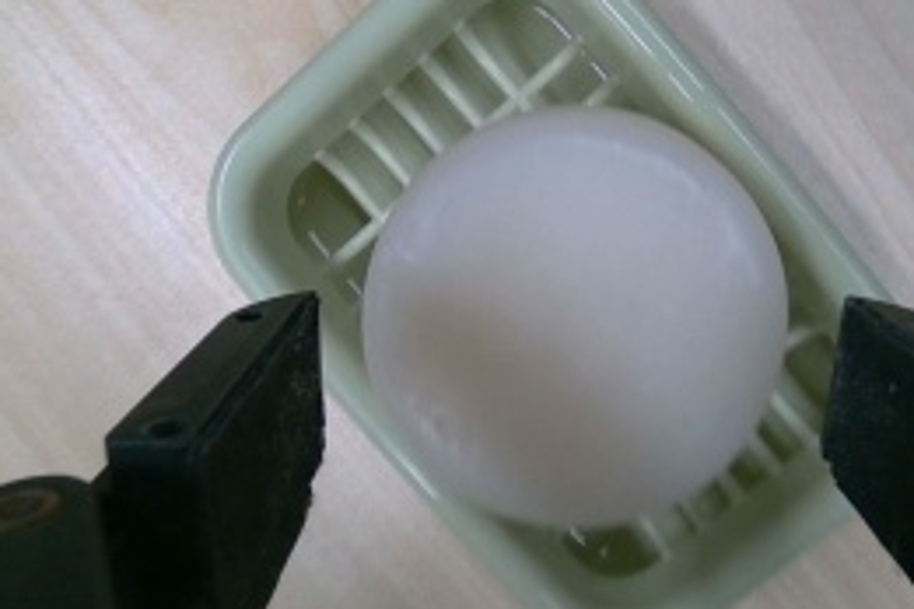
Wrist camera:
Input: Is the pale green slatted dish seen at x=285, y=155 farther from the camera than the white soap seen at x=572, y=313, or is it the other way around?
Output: pale green slatted dish
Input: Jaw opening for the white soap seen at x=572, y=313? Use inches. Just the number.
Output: 2.5
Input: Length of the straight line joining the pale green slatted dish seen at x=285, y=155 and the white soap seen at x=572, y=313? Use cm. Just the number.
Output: 6.0
